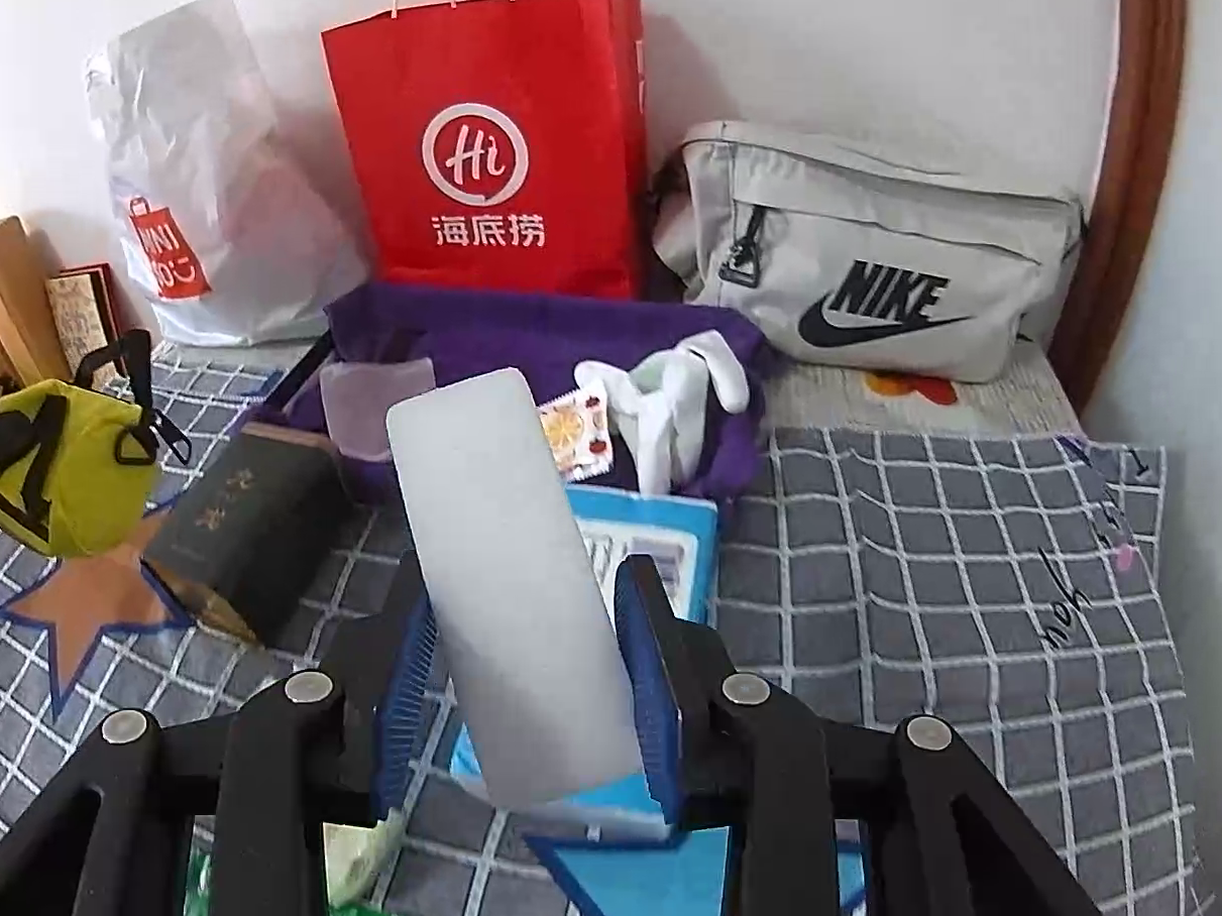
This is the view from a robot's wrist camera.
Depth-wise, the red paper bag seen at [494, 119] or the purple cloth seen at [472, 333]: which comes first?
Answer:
Depth-wise, of the red paper bag seen at [494, 119] and the purple cloth seen at [472, 333], the nearer is the red paper bag.
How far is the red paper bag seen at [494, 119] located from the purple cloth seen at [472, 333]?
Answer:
The 3D distance between the red paper bag seen at [494, 119] and the purple cloth seen at [472, 333] comes to 18.2 cm.
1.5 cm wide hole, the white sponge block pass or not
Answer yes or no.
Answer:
No
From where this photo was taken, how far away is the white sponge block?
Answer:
The distance from the camera to the white sponge block comes out to 9.7 cm.
